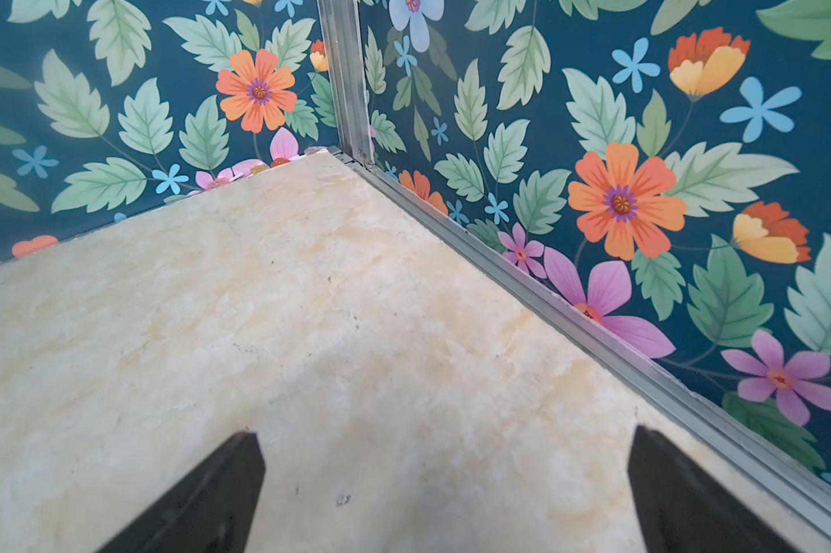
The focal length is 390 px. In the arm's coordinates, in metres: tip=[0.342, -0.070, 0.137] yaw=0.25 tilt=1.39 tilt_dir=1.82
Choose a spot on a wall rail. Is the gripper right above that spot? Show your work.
Wall rail: pixel (641, 367)
Where the gripper would land: below the picture
Error right in the picture ~ 0.147 m
Error up in the picture ~ 0.123 m
Picture right, in the arm's axes = (cos(yaw), sin(yaw)) = (cos(0.25), sin(0.25)) = (0.969, 0.247)
Picture up, in the arm's axes = (-sin(yaw), cos(yaw)) = (-0.247, 0.969)
Move = error right * picture right + error up * picture up = 0.147 * (0.969, 0.247) + 0.123 * (-0.247, 0.969) = (0.112, 0.155) m
Goal = tip + move = (0.342, -0.070) + (0.112, 0.155) = (0.454, 0.085) m
Distance to move = sqrt(0.112**2 + 0.155**2) = 0.191 m
Lined up (within 0.02 m)? 0.191 >= 0.02, so no
